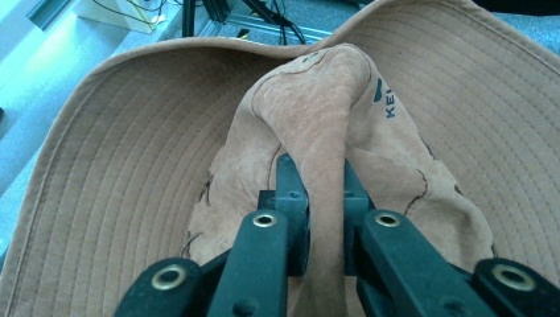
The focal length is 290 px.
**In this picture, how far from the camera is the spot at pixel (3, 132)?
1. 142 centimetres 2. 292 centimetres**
1.

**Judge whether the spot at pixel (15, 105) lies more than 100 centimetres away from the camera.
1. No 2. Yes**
2.

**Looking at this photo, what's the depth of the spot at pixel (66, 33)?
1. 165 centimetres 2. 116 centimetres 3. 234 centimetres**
1.

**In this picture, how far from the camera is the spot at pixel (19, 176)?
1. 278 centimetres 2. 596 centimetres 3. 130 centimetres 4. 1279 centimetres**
3.

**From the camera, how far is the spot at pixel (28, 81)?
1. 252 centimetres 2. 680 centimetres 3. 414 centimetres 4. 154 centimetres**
4.

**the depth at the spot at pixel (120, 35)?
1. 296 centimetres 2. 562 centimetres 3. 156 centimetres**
3.

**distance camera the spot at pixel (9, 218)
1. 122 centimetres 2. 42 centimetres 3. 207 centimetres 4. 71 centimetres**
1.

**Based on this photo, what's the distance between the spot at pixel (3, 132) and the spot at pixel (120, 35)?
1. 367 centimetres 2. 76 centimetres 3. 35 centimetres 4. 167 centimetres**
2.

